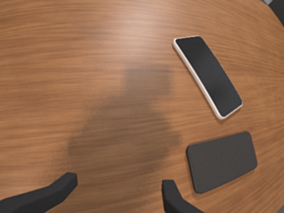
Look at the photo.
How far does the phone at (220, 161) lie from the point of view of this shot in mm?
219
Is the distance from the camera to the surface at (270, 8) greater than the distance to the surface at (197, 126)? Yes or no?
yes
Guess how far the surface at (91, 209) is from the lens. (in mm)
159
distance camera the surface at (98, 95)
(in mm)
211
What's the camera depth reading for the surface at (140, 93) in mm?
230
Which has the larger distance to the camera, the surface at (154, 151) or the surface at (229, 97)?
surface at (229, 97)
